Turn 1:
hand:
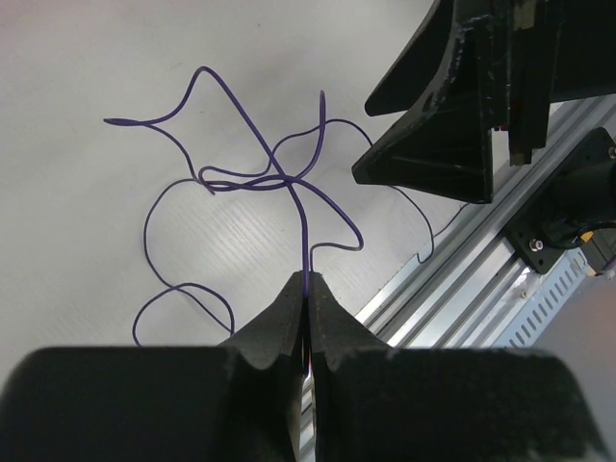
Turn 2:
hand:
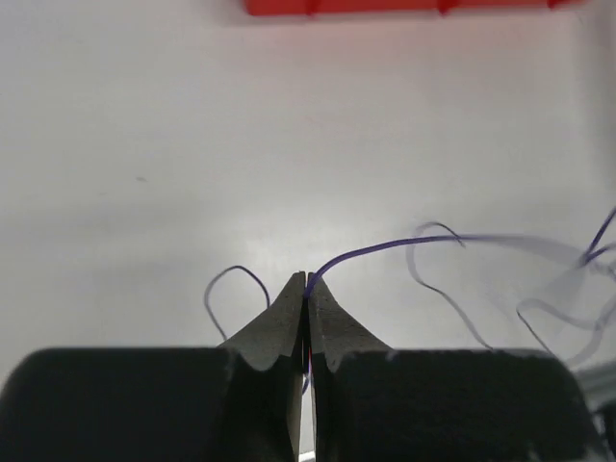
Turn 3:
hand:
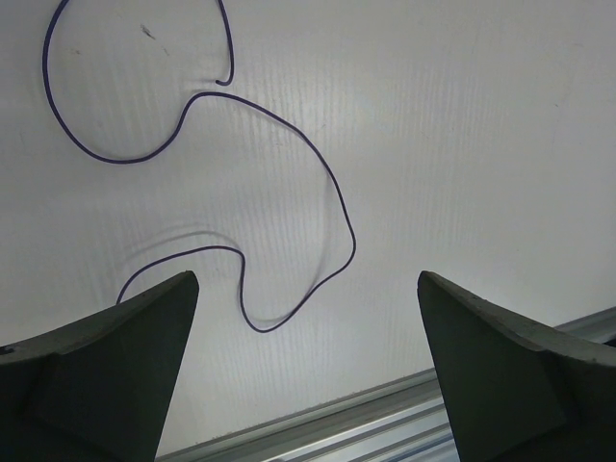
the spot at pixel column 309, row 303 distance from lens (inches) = 10.6
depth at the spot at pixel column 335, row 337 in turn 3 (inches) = 11.4
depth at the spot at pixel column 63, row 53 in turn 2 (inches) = 12.5
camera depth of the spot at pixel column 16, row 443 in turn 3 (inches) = 2.5
